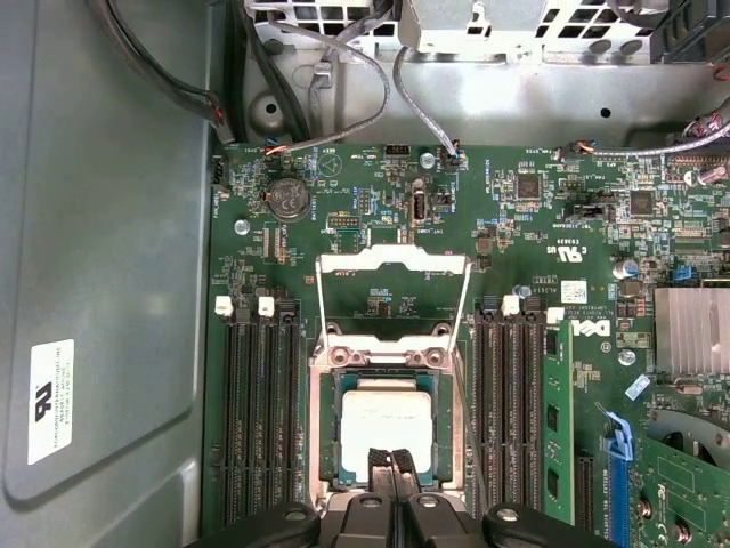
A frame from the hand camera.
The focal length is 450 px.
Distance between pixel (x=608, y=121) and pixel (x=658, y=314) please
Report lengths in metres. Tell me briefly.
0.108 meters or so.
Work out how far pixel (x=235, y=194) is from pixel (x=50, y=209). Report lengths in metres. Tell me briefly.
Straight line: 0.118 meters.
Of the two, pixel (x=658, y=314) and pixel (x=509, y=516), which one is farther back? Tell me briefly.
Pixel (x=658, y=314) is further away.
